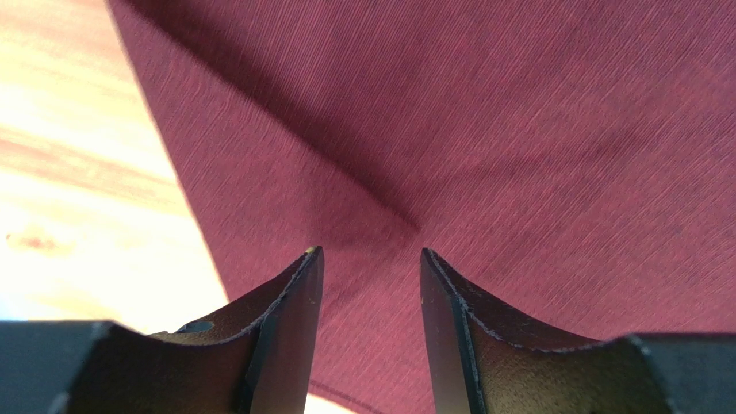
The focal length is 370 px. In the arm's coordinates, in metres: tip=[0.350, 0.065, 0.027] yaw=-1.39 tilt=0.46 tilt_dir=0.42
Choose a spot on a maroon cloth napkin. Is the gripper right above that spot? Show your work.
Maroon cloth napkin: at (502, 133)
Where the gripper would land: (376, 238)
Gap right in the picture ≈ 0.046 m
Gap up in the picture ≈ 0.048 m
Picture right, in the arm's axes = (cos(yaw), sin(yaw)) = (cos(-1.39), sin(-1.39)) = (0.180, -0.984)
Picture up, in the arm's axes = (-sin(yaw), cos(yaw)) = (0.984, 0.180)
Move = gap right · picture right + gap up · picture up = 0.046 · (0.180, -0.984) + 0.048 · (0.984, 0.180) = (0.056, -0.037) m
Target = tip + move = (0.350, 0.065) + (0.056, -0.037) = (0.406, 0.028) m
Length of the move = √(0.056² + (-0.037)²) = 0.067 m
Lined up (within 0.02 m)? 0.067 ≥ 0.02, so no
